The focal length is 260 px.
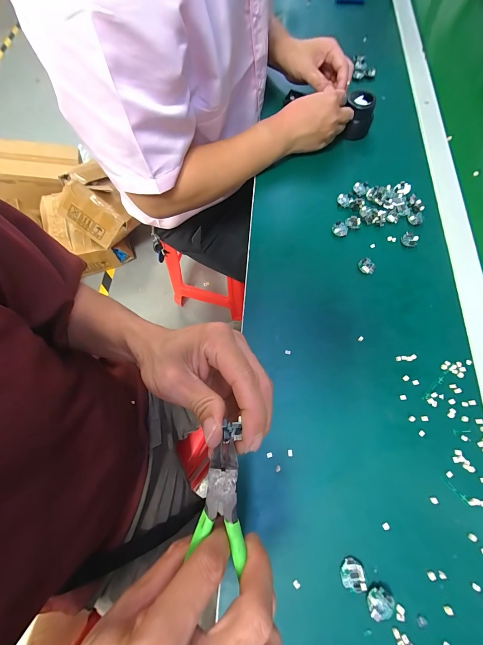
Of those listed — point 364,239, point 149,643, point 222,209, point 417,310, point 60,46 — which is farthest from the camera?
point 222,209

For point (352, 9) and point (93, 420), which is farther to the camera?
point (352, 9)

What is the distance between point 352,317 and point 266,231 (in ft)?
0.600

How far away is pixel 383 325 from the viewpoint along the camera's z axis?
0.355 meters

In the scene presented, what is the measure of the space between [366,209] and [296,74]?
0.910ft

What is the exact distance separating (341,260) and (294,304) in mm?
100

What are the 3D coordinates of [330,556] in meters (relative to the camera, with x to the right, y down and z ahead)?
(0.091, 0.238, 0.268)

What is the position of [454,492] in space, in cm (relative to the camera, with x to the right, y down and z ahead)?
(23.3, 18.6, 28.8)

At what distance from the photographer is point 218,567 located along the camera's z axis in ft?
0.502

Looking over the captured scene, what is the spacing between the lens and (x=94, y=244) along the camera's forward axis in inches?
40.55

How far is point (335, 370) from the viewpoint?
336 millimetres

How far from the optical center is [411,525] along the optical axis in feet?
0.917

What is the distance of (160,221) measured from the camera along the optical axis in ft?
1.901

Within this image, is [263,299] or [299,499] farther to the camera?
[263,299]

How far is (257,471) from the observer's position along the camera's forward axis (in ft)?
0.973

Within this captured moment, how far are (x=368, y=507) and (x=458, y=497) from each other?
0.099 metres

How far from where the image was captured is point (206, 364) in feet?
0.664

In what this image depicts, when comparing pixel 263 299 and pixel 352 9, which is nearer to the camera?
pixel 263 299

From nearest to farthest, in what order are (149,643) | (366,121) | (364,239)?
(149,643) < (364,239) < (366,121)

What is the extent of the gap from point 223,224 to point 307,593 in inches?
23.46

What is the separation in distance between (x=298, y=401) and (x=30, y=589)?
29.9cm

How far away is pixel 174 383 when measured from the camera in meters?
0.193

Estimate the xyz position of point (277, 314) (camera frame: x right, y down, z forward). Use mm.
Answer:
(51, -12, 367)
